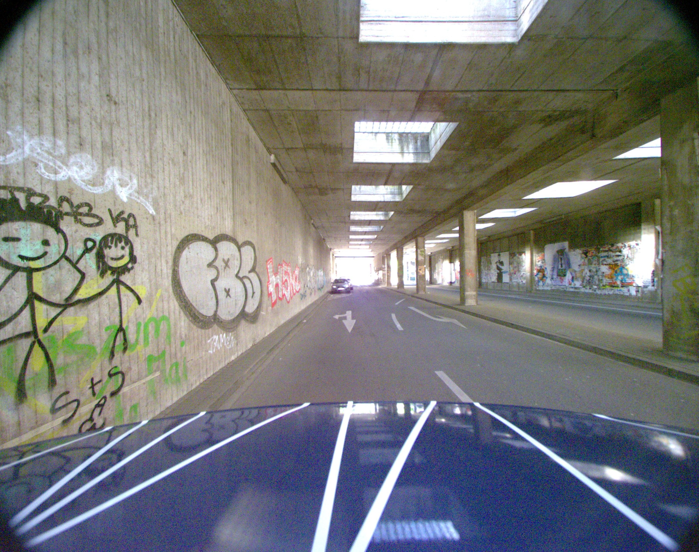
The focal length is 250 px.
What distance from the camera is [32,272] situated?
167 centimetres

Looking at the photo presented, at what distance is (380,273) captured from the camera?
126ft

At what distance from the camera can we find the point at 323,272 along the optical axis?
67.4 ft

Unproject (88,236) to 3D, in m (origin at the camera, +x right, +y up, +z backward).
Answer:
(-2.16, 0.35, -2.02)

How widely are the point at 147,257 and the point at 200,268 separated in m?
0.92

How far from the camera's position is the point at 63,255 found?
1.85 metres

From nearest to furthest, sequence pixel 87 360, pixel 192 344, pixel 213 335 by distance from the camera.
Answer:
pixel 87 360
pixel 192 344
pixel 213 335

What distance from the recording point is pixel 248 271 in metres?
5.25

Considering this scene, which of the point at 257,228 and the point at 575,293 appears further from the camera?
the point at 575,293

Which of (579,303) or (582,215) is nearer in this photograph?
(579,303)

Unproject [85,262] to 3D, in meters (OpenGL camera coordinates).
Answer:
(-2.16, 0.13, -2.00)

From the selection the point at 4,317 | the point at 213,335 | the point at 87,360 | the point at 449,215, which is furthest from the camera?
the point at 449,215

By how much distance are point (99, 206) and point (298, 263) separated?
8.44 meters

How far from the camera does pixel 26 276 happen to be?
164cm

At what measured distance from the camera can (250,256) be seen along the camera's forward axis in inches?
211

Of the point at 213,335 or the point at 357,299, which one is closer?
the point at 213,335

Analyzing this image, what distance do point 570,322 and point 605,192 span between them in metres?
6.82

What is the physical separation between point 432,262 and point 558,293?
23.9m

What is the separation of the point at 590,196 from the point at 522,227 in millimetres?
8072

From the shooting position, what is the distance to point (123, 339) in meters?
2.33

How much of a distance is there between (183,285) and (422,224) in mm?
14780

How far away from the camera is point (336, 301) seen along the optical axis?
16576 millimetres

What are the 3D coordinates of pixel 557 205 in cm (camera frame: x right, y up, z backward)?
(1030, 363, -1224)
